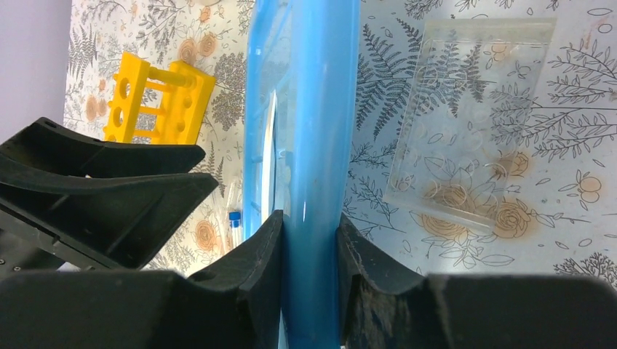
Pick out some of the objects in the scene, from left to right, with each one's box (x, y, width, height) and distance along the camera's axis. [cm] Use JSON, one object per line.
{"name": "yellow test tube rack", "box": [103, 52, 112, 93], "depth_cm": 38.9}
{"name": "clear tube with blue cap", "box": [227, 174, 16, 76], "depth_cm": 37.0}
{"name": "clear plastic box", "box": [383, 19, 172, 211], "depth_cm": 23.1}

